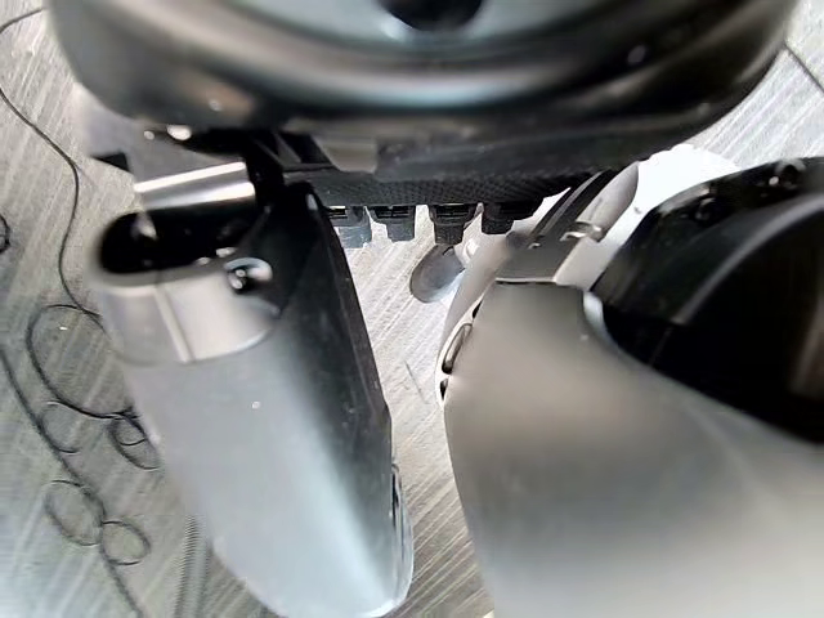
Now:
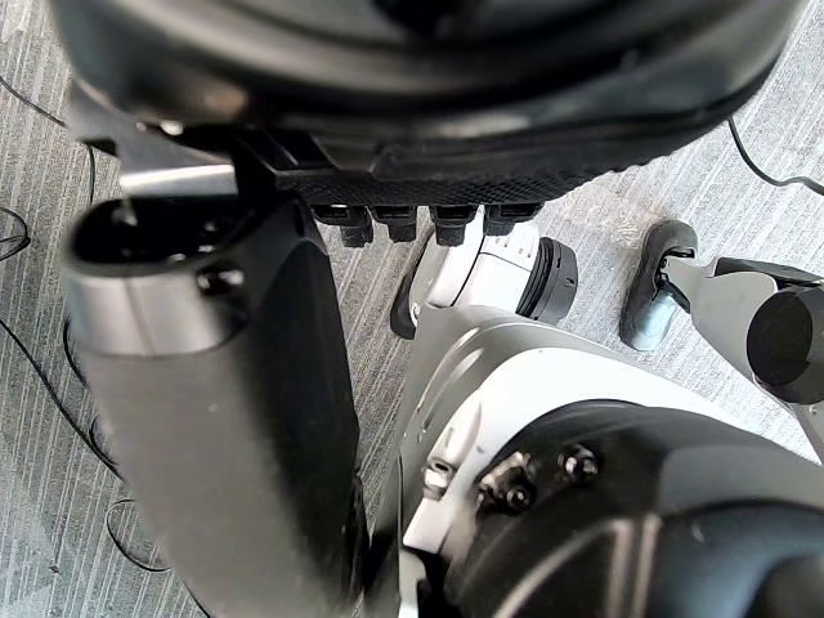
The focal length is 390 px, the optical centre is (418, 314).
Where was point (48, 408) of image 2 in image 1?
[2, 387]
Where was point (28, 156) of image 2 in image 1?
[20, 168]
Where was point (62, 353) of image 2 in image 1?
[23, 344]
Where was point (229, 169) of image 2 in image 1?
moved
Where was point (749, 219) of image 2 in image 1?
hidden
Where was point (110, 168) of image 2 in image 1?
[93, 198]
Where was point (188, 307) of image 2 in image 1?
moved
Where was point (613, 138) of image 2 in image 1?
on the gripper
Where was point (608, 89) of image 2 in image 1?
on the gripper
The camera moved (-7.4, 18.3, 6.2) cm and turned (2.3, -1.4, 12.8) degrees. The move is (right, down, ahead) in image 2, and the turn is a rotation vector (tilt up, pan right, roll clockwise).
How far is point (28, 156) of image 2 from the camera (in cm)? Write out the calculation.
Match in image 1: (20, 168)
Lens distortion: small
Corrected for the turn = (20, 168) rotated by (-2.3, 1.4, -12.8) degrees = (23, 276)
Parallax in y = 276 - 156 = 120 px
Pixels from centre = 276 - 314 = -38 px
Depth = (focal length * move down - pixels from centre * move ahead) / parallax = (390 * 18.3 - (-38) * 6.2) / 120 = (7137 - (-235.6)) / 120 = 7372.6 / 120 = 61.4 cm
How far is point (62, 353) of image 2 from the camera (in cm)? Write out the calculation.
Match in image 1: (23, 344)
Lens distortion: small
Corrected for the turn = (23, 344) rotated by (-2.3, 1.4, -12.8) degrees = (56, 443)
Parallax in y = 443 - 353 = 90 px
Pixels from centre = 443 - 314 = 129 px
Depth = (focal length * move down - pixels from centre * move ahead) / parallax = (390 * 18.3 - 129 * 6.2) / 90 = (7137 - 799.8) / 90 = 6337.2 / 90 = 70.4 cm
